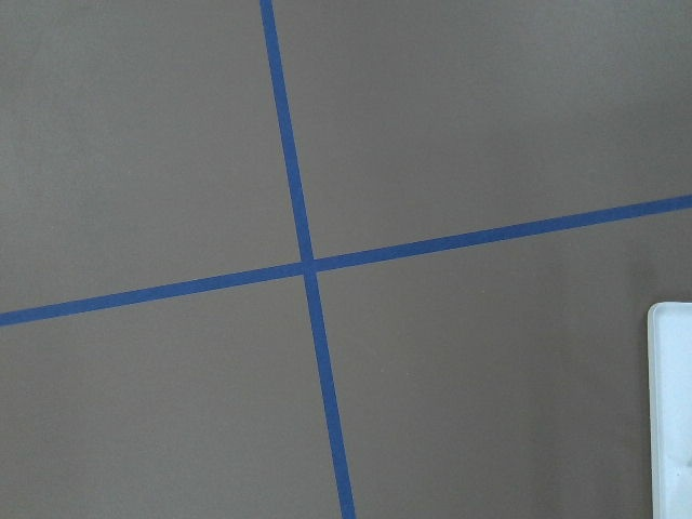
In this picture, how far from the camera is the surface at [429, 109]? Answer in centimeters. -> 39.7 centimeters
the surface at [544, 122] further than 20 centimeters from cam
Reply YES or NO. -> YES
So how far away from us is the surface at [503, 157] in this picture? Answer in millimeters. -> 391 millimeters
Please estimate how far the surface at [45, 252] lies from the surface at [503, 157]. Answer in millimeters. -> 366 millimeters
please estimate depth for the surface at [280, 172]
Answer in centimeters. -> 39.5 centimeters
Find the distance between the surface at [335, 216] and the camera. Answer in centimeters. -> 39.0 centimeters
